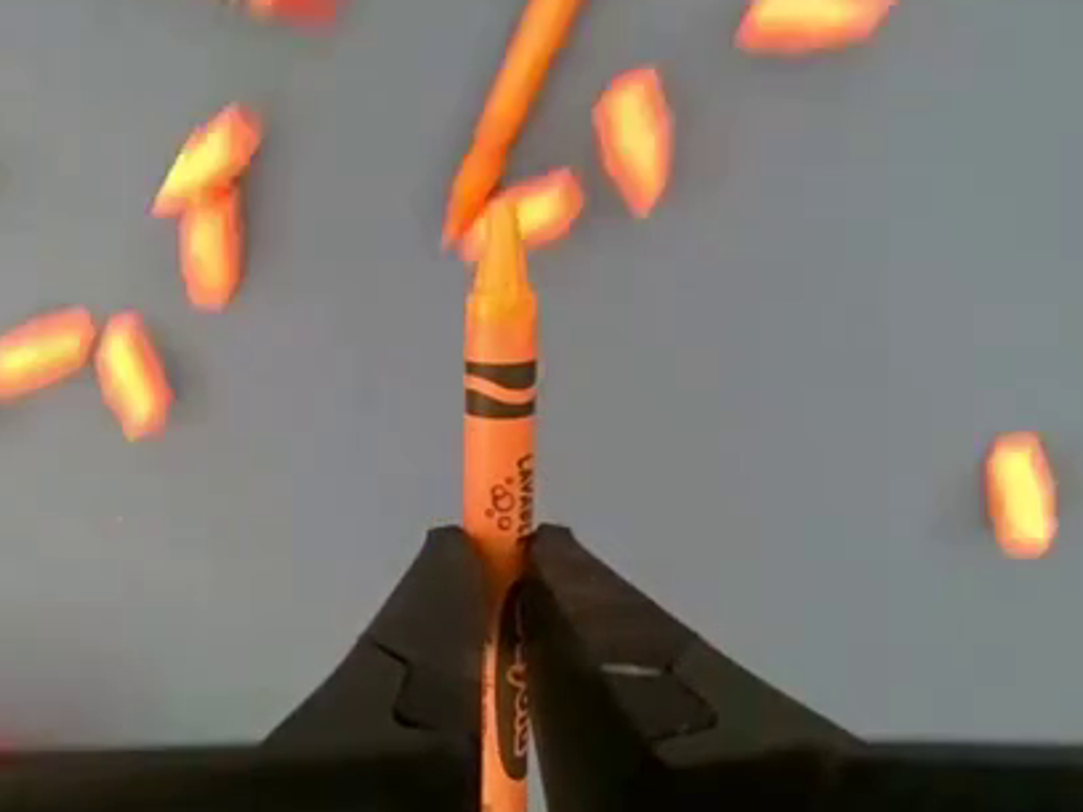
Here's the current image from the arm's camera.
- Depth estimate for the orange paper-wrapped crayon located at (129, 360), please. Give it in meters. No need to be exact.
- 0.22 m.
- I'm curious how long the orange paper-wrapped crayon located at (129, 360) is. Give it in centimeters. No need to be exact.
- 3 cm.
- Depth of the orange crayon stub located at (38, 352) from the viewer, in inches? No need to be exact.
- 9 in.
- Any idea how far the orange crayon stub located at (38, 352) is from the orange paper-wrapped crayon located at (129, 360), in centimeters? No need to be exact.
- 2 cm.
